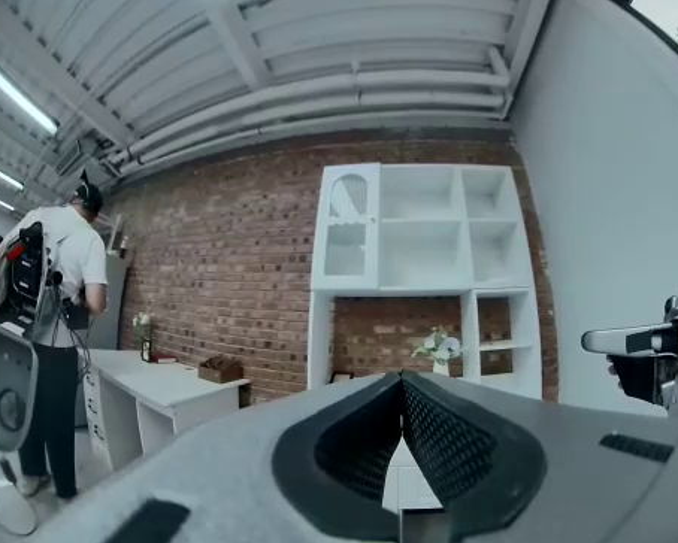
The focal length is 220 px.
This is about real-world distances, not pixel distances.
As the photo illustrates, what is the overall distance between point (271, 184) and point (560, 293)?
6.656 ft

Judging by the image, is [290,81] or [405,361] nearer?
[405,361]

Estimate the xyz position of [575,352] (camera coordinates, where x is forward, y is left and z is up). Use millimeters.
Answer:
(732, -1174, -455)

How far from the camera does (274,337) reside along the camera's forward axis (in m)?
1.343

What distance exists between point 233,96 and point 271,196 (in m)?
1.068

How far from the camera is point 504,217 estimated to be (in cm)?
96.0

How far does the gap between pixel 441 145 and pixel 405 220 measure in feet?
2.800

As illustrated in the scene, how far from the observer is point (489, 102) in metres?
1.020

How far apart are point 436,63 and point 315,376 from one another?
2.152 metres

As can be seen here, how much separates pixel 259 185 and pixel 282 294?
2.820ft

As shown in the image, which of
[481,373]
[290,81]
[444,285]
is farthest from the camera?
[290,81]

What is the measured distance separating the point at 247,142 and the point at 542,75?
7.473 ft

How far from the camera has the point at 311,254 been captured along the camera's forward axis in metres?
1.394

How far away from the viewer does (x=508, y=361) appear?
937mm

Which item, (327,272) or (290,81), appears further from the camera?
(290,81)

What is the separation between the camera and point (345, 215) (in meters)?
1.033

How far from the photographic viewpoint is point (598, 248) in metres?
0.592

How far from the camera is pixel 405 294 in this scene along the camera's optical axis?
3.469 feet

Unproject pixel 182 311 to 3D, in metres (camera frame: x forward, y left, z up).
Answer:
(1.586, 1.164, -0.296)

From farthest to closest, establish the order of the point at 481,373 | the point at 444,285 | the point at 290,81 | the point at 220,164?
the point at 220,164
the point at 290,81
the point at 481,373
the point at 444,285

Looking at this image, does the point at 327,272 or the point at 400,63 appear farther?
the point at 400,63

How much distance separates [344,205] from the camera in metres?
1.057

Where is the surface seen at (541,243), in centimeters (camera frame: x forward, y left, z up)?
(101.9, -121.4, 15.9)
